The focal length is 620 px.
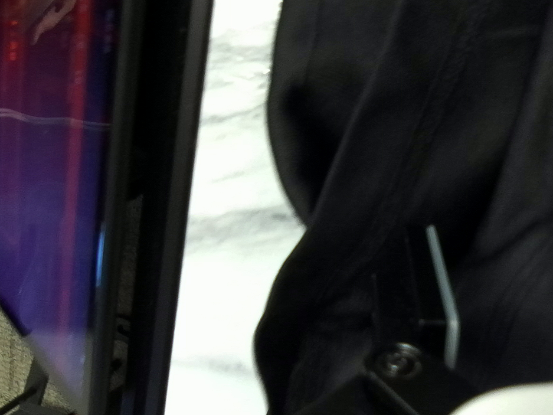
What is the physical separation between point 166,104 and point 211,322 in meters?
0.09

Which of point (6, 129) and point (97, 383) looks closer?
point (97, 383)

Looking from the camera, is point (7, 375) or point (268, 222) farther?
point (7, 375)

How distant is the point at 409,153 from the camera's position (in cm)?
18.0

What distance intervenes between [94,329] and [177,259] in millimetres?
49

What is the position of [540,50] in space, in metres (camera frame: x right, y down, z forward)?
(0.076, -0.045, 0.173)

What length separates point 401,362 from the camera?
103 mm

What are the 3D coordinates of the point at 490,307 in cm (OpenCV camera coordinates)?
(6.6, 3.1, 18.6)

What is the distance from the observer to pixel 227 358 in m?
0.27

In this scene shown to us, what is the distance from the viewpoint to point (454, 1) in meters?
0.18

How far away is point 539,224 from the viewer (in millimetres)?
177

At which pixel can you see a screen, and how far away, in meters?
(31, 202), 0.331 meters

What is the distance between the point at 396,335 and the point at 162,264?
0.18 meters

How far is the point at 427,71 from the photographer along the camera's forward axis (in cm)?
17.7

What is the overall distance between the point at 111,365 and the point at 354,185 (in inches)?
6.56

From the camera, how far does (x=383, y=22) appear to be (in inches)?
8.11

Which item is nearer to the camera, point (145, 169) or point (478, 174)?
point (478, 174)

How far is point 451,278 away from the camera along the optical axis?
195 millimetres
